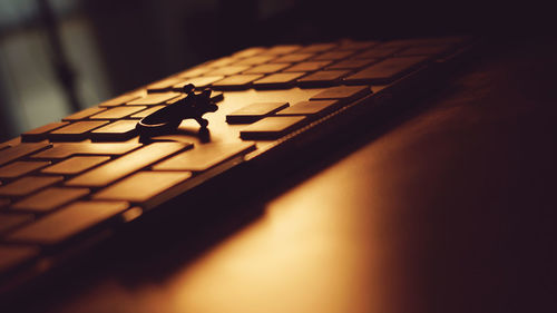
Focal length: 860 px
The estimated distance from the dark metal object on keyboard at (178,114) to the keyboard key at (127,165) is 2.9 centimetres.
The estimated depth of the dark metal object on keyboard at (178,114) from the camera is 22.6 centimetres.
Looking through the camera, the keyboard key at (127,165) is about 20.1 centimetres away.
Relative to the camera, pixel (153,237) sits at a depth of 17.4 centimetres.
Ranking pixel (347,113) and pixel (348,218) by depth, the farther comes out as pixel (347,113).
